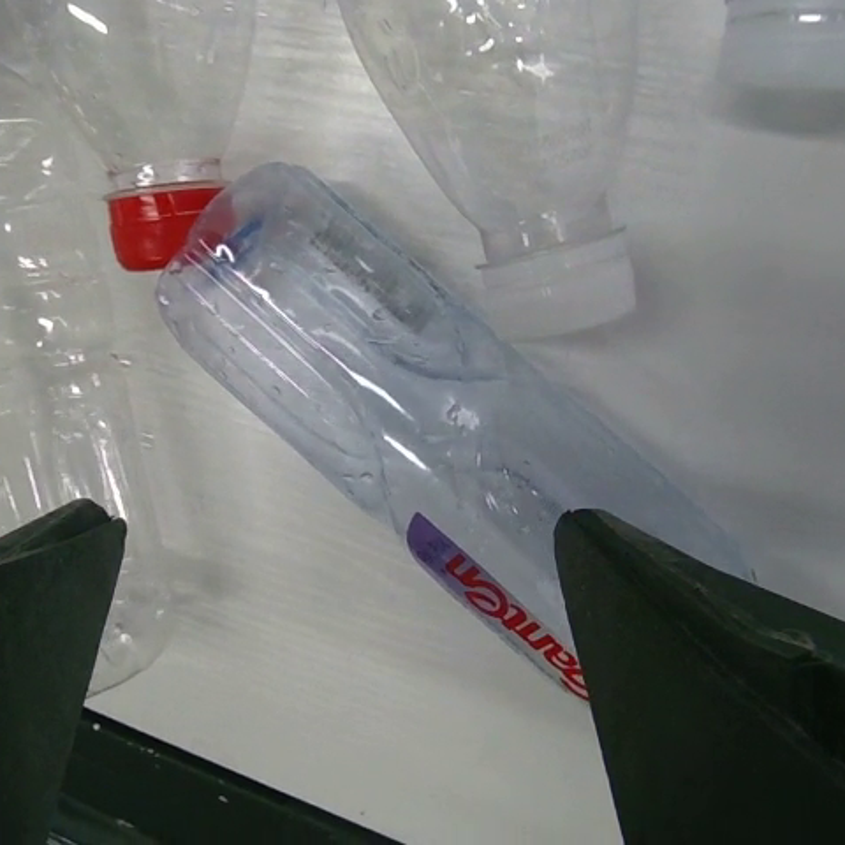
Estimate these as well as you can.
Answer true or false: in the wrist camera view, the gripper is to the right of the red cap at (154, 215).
True.
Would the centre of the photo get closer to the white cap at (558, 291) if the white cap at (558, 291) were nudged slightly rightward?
No.
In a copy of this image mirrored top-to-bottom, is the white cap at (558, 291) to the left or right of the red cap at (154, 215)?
Right.
